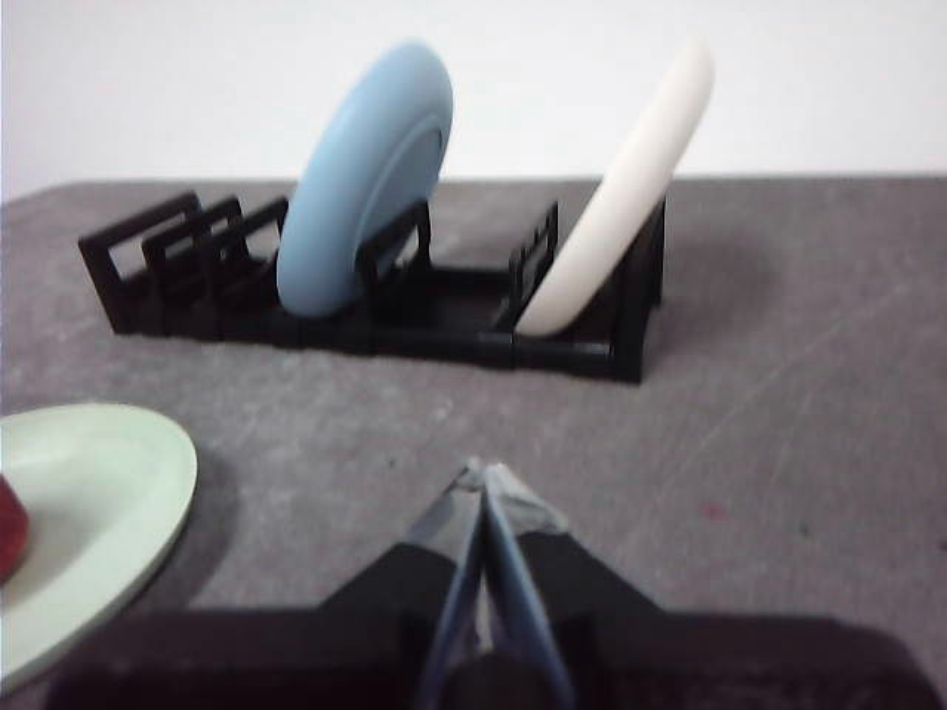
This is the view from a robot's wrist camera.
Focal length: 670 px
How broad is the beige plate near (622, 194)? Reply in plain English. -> The true width of the beige plate near (622, 194) is 30 mm.
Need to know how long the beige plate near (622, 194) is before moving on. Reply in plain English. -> Measured along its longest side, the beige plate near (622, 194) is about 165 mm.
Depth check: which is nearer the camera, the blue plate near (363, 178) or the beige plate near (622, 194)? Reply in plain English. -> Depth-wise, of the blue plate near (363, 178) and the beige plate near (622, 194), the nearer is the beige plate.
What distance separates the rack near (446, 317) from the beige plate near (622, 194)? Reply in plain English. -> Going straight from the rack to the beige plate near (622, 194) covers 197 mm.
